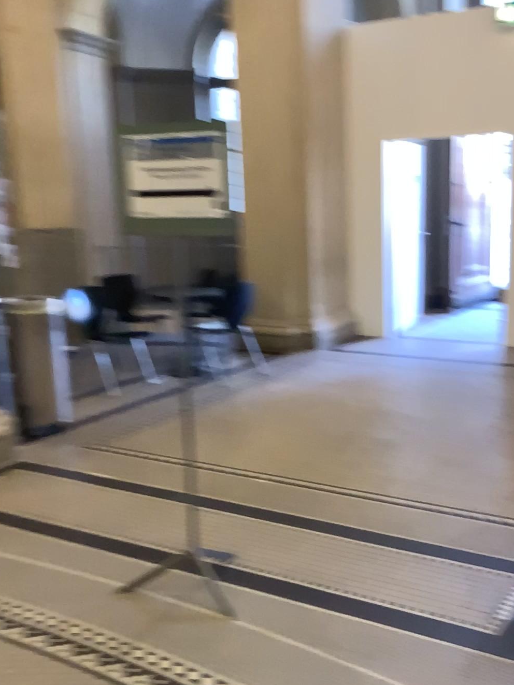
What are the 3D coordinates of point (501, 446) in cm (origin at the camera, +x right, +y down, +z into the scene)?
(143, 60, 478)

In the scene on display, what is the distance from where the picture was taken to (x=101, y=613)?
317 centimetres

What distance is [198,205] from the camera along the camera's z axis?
3081 mm

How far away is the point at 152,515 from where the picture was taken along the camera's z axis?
411cm

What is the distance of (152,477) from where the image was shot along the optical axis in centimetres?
465

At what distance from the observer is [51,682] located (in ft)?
8.97

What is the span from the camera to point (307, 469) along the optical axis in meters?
4.66

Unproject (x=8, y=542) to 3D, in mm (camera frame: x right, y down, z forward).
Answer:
(-1137, 920, 3866)

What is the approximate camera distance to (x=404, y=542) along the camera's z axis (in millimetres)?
3648

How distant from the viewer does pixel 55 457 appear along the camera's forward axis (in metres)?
5.01

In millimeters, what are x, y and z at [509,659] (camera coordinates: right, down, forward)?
(839, 1054, 2717)

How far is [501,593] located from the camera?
3.14 metres

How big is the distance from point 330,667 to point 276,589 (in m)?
0.59
